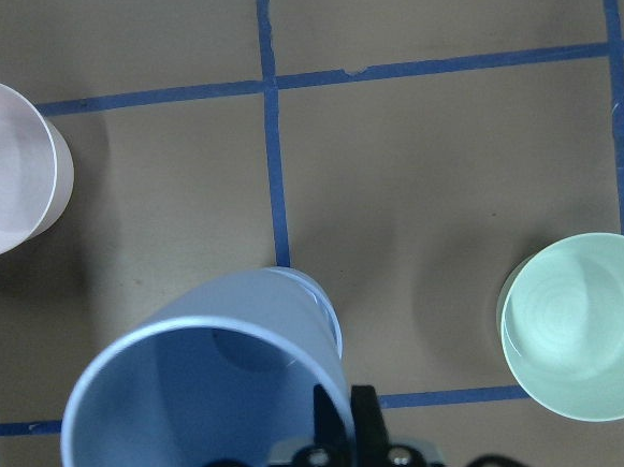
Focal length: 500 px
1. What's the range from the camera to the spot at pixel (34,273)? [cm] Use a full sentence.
The spot at pixel (34,273) appears at a camera distance of 37.1 cm.
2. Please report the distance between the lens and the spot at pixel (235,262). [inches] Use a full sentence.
The camera sees the spot at pixel (235,262) at a depth of 14.4 in.
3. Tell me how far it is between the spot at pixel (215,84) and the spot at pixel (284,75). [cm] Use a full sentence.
From the spot at pixel (215,84) to the spot at pixel (284,75) it is 5.0 cm.
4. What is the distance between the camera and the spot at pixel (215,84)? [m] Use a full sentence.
In camera coordinates, the spot at pixel (215,84) has a depth of 0.363 m.
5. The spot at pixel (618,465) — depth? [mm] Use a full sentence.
The estimated depth of the spot at pixel (618,465) from the camera is 360 mm.
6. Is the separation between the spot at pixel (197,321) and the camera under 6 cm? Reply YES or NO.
NO
